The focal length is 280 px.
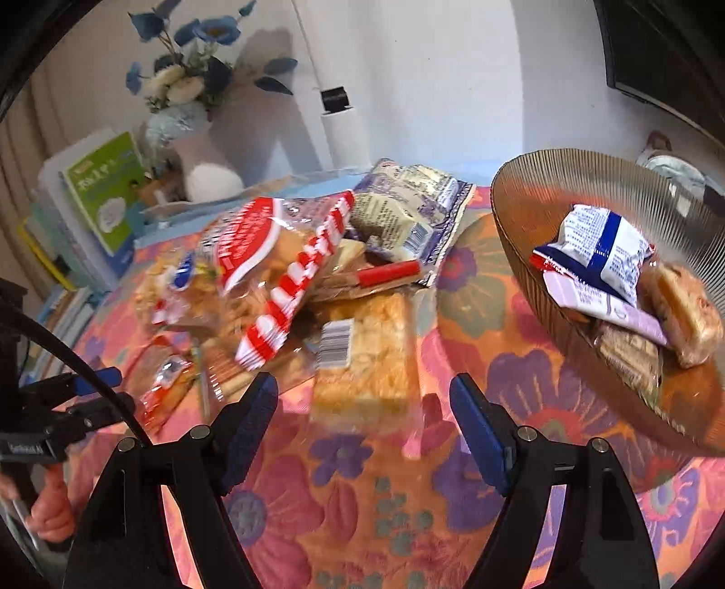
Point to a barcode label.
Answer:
[335,344]

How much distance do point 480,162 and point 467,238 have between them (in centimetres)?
24.0

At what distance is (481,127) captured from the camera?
32.8 centimetres

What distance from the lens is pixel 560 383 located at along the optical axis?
4.75 inches

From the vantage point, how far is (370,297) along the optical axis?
0.536 ft

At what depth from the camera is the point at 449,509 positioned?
100 mm

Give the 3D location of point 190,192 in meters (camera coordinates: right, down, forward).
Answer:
(-0.266, -0.172, 0.353)

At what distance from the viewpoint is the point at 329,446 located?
0.451 ft

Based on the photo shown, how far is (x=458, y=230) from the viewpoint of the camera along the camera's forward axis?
0.769 feet

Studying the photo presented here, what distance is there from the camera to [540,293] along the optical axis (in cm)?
8.9

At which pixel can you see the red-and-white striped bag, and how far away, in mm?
[276, 276], 121 mm

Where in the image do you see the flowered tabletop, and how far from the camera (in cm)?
(362, 512), 10.9 cm

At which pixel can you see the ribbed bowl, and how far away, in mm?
(534, 200), 181 mm

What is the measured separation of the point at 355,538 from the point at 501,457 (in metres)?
0.090

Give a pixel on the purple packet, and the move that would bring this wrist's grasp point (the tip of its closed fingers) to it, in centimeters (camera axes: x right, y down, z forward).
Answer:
(408, 213), offset (3.6, -10.6, 8.0)

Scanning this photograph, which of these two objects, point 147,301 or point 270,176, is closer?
point 147,301

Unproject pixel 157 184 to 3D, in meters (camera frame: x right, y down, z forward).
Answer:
(-0.356, -0.207, 0.358)

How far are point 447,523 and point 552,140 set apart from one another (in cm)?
50.1

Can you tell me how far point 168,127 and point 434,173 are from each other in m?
0.352

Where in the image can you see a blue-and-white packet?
[598, 253]

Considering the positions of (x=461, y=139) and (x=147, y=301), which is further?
(x=461, y=139)

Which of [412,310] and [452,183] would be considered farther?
[452,183]

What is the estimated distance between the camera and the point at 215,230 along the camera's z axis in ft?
0.438
